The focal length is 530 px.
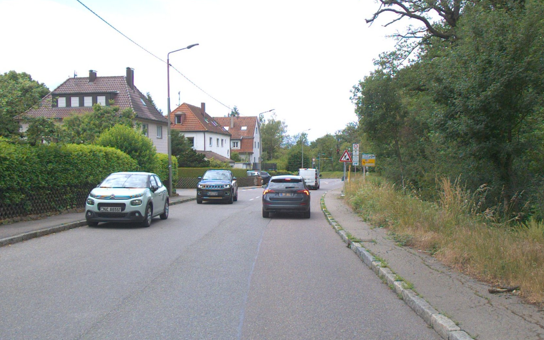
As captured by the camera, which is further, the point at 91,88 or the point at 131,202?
the point at 91,88

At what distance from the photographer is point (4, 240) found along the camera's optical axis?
10.7 meters

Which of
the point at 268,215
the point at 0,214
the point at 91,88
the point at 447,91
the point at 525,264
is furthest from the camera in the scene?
the point at 91,88

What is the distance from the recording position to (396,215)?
45.9 feet

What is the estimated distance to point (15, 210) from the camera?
14.3 m

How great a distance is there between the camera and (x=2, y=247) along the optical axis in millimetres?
10389

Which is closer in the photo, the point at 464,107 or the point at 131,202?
the point at 131,202

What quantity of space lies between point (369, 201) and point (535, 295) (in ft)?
42.0

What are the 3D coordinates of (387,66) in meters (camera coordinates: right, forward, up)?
(7.55, 34.46, 6.48)

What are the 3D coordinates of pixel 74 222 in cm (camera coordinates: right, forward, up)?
(-554, 1488, -140)

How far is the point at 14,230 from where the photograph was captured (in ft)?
40.8

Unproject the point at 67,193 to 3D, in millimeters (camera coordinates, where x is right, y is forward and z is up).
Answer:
(-6814, 17675, -747)

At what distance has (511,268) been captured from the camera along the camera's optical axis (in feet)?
23.1

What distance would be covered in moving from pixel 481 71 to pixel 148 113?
146ft

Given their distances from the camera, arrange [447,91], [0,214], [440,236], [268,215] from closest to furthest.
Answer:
[440,236]
[0,214]
[447,91]
[268,215]

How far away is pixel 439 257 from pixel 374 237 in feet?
9.88

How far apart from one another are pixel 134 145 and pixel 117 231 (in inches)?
440

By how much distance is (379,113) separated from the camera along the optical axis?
1434 inches

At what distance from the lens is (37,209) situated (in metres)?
15.6

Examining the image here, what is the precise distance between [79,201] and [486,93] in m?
13.7

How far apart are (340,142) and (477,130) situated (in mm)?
17425

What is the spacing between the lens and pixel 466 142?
15686 mm

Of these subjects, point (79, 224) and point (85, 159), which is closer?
point (79, 224)
